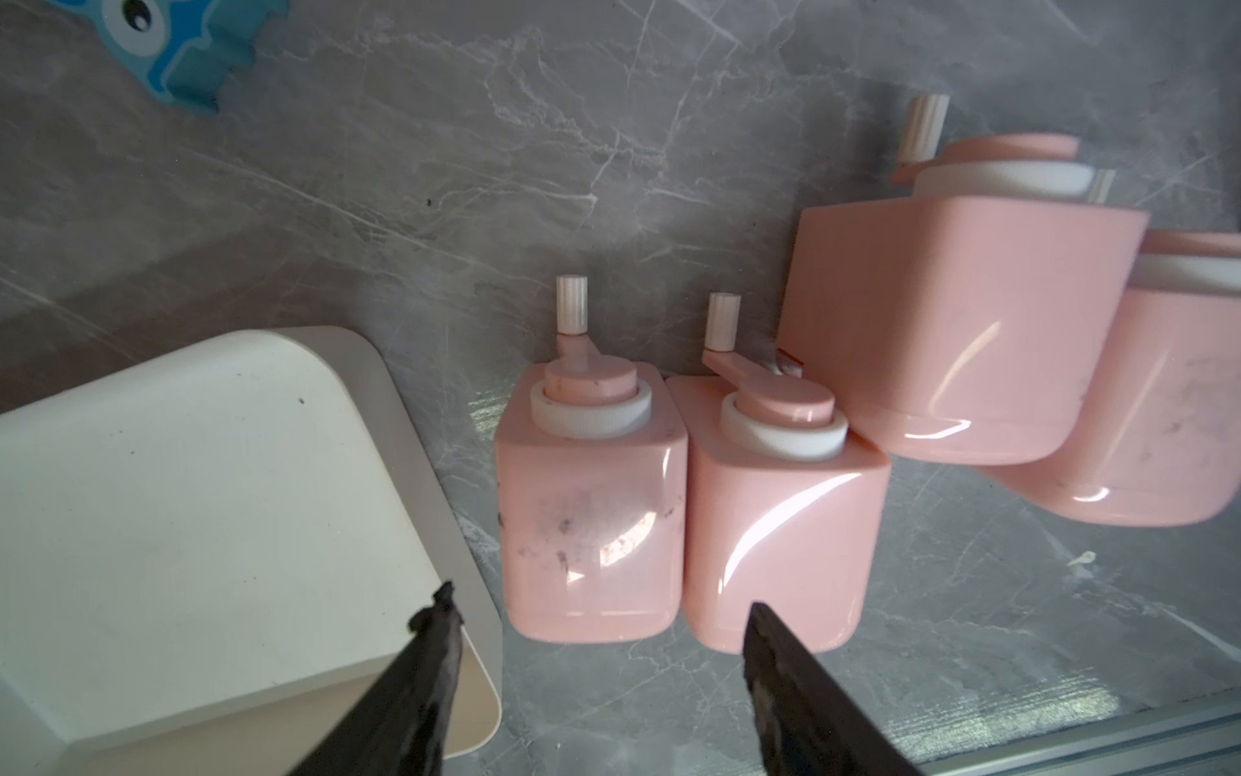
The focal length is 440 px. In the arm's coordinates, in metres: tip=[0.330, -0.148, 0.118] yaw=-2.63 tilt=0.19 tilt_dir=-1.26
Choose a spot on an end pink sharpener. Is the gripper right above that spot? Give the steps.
End pink sharpener: pixel (954, 289)
Going straight down, the gripper lands at: (604, 553)
Offset right in the image: about 0.081 m
Offset up in the image: about 0.065 m
Image right, in the arm's axes = (cos(yaw), sin(yaw)) = (cos(-2.63), sin(-2.63)) = (-0.872, -0.490)
Image up, in the arm's axes = (-sin(yaw), cos(yaw)) = (0.490, -0.872)
Move = offset right * image right + offset up * image up = 0.081 * (-0.872, -0.490) + 0.065 * (0.490, -0.872) = (-0.039, -0.096) m
Target = tip + move = (0.330, -0.148) + (-0.039, -0.096) = (0.291, -0.244) m
Length of the move = sqrt((-0.039)^2 + (-0.096)^2) = 0.104 m
Lined up (within 0.02 m)? 0.104 >= 0.02, so no
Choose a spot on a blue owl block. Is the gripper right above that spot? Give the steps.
Blue owl block: pixel (178, 41)
Going straight down, the gripper lands at: (604, 553)
Offset right in the image: about -0.128 m
Offset up in the image: about 0.132 m
Image right, in the arm's axes = (cos(yaw), sin(yaw)) = (cos(-2.63), sin(-2.63)) = (-0.872, -0.490)
Image up, in the arm's axes = (-sin(yaw), cos(yaw)) = (0.490, -0.872)
Move = offset right * image right + offset up * image up = -0.128 * (-0.872, -0.490) + 0.132 * (0.490, -0.872) = (0.176, -0.052) m
Target = tip + move = (0.330, -0.148) + (0.176, -0.052) = (0.506, -0.200) m
Length of the move = sqrt(0.176^2 + (-0.052)^2) = 0.184 m
Lined up (within 0.02 m)? 0.184 >= 0.02, so no
